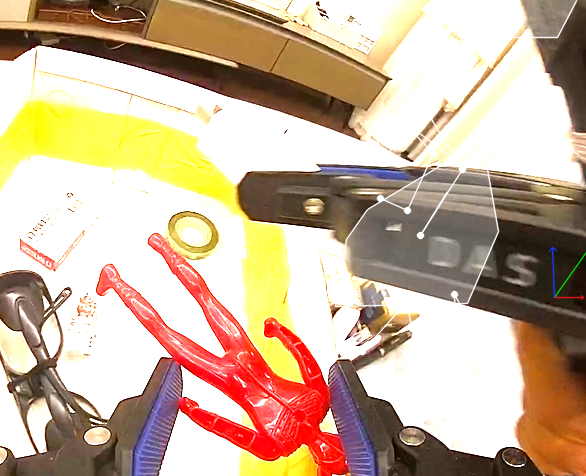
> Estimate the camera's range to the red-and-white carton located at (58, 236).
It's 22.7 cm away.
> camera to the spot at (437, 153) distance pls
Estimated at 193.8 cm.
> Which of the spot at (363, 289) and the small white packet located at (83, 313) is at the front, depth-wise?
I'd say the small white packet located at (83, 313).
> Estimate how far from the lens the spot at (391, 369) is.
Depth: 33.9 cm.
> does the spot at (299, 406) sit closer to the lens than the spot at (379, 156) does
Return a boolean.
True
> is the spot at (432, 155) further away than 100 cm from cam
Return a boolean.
True
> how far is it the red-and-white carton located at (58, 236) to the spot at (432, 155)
Estimated: 205.5 cm.
